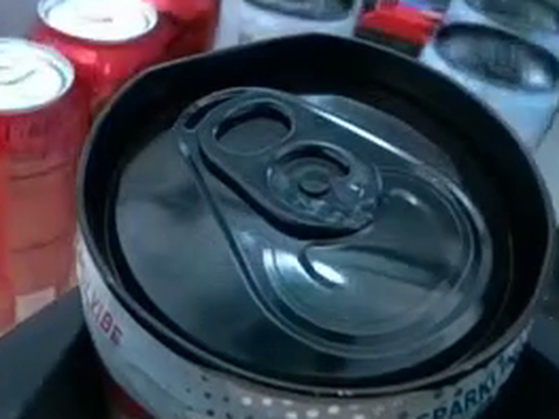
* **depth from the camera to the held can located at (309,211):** 3 in
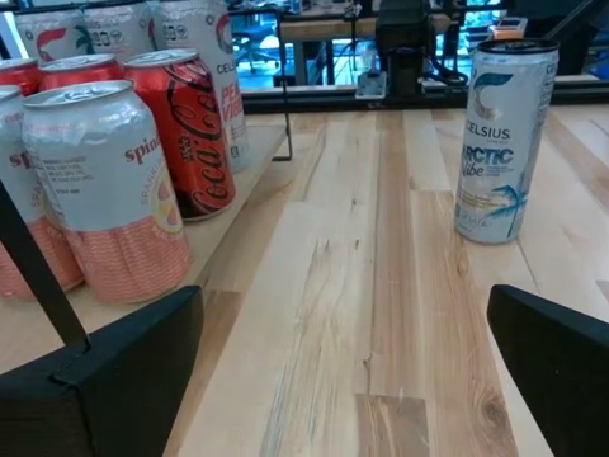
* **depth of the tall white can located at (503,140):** 12 in
